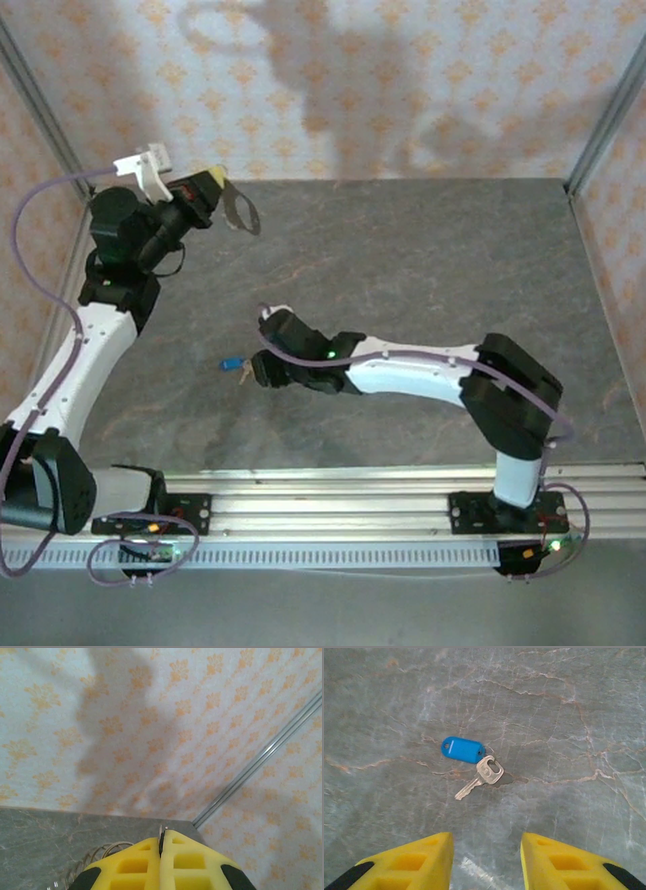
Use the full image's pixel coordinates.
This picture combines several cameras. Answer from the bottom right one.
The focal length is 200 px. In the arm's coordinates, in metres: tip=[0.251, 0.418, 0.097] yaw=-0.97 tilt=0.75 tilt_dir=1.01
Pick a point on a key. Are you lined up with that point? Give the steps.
Key: at (484, 775)
Spot straight below the gripper: (519, 828)
Offset right in the picture ~ -0.030 m
Offset up in the picture ~ 0.046 m
Picture right, in the arm's axes = (cos(yaw), sin(yaw)) = (cos(-0.97), sin(-0.97)) = (0.565, -0.825)
Picture up, in the arm's axes = (-sin(yaw), cos(yaw)) = (0.825, 0.565)
Move = offset right * picture right + offset up * picture up = -0.030 * (0.565, -0.825) + 0.046 * (0.825, 0.565) = (0.021, 0.051) m
Goal = tip + move = (0.251, 0.418) + (0.021, 0.051) = (0.272, 0.469) m
Length of the move = sqrt(0.021**2 + 0.051**2) = 0.055 m
Lined up (within 0.02 m)? 0.055 >= 0.02, so no
